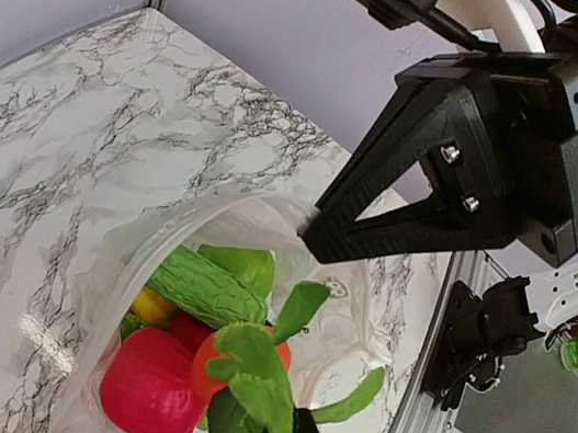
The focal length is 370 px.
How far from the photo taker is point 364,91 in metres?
0.551

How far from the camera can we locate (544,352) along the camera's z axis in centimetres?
56.0

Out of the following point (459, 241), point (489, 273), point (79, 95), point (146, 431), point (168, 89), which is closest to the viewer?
point (459, 241)

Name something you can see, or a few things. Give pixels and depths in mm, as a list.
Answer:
- cucumber (210, 285): 242 mm
- lemon (151, 306): 255 mm
- red fruit (150, 389): 183 mm

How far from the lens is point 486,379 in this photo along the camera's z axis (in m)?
0.464

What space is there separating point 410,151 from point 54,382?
13.22 inches

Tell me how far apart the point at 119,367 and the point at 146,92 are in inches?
15.98

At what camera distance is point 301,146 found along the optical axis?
54.9 cm

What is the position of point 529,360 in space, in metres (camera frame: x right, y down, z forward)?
(0.430, 0.252, 0.530)

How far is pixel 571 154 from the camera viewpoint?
8.4cm

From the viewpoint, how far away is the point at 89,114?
0.420 m

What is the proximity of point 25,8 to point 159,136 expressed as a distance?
29.7 centimetres

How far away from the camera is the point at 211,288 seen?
0.242 m

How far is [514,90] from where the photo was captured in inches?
3.81

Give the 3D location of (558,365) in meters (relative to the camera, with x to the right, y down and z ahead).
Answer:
(0.540, 0.291, 0.562)

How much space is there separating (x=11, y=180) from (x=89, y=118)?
0.130 m

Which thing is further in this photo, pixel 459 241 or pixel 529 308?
pixel 529 308

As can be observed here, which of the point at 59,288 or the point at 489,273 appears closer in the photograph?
the point at 59,288
